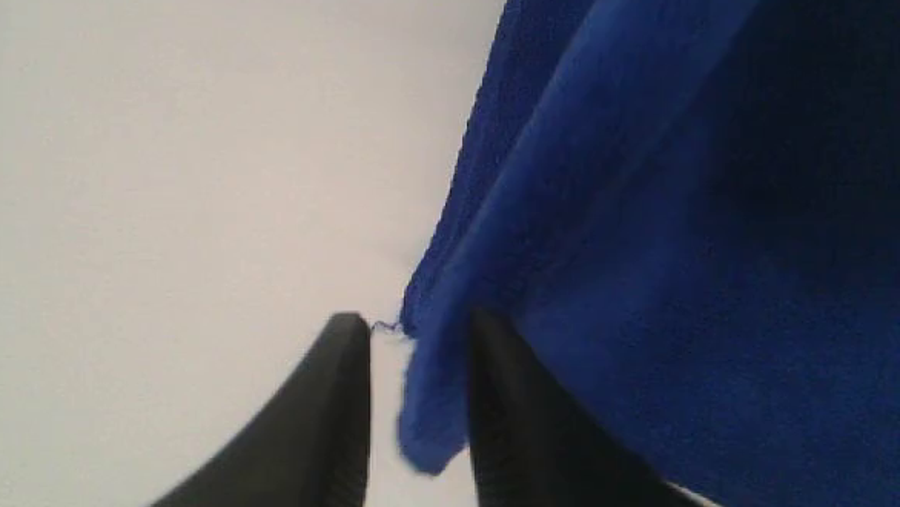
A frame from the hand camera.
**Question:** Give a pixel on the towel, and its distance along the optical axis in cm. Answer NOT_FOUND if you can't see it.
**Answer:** (684, 215), 18.3 cm

